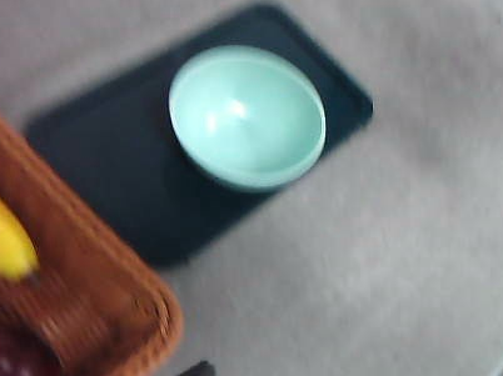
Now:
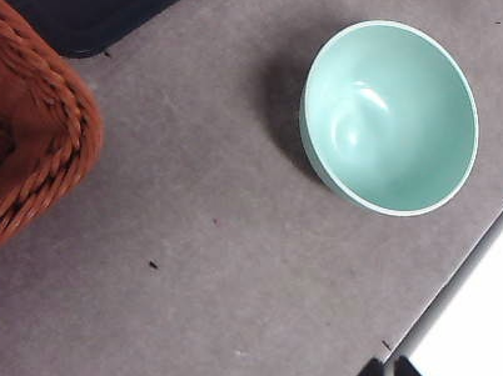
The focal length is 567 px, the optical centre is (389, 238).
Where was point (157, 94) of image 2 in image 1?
[222, 290]
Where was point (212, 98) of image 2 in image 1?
[261, 289]
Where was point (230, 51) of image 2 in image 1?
[276, 254]
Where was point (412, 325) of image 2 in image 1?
out of view
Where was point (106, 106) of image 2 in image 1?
[187, 302]
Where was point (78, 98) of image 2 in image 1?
[167, 302]
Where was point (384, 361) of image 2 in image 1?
out of view
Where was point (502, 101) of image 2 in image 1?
[496, 271]
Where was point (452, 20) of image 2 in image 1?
[448, 213]
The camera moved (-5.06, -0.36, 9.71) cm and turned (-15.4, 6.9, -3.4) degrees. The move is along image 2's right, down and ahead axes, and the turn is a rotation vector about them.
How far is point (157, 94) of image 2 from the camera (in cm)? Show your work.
Same point in image 1: (222, 290)
Lens distortion: small
Corrected for the turn = (222, 290) rotated by (15.4, -6.9, 3.4) degrees = (143, 122)
Parallax in y = 122 - 94 = 28 px
Pixels from centre = 122 - 238 = -116 px
Depth = (focal length · move down - pixels from centre · move ahead) / parallax = (567 · (-0.36) - (-116) · 9.71) / 28 = (-204.12 - (-1126.36)) / 28 = 922.24 / 28 = 32.9 cm
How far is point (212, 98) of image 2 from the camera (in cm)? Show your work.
Same point in image 1: (261, 289)
Lens distortion: small
Corrected for the turn = (261, 289) rotated by (15.4, -6.9, 3.4) degrees = (186, 124)
Parallax in x = 186 - 212 = -26 px
Pixels from centre = 186 - 389 = -203 px
Depth = (focal length · move right - pixels from centre · move ahead) / parallax = (567 · (-5.06) - (-203) · 9.71) / (-26) = (-2869.02 - (-1971.13)) / (-26) = -897.89 / (-26) = 34.5 cm
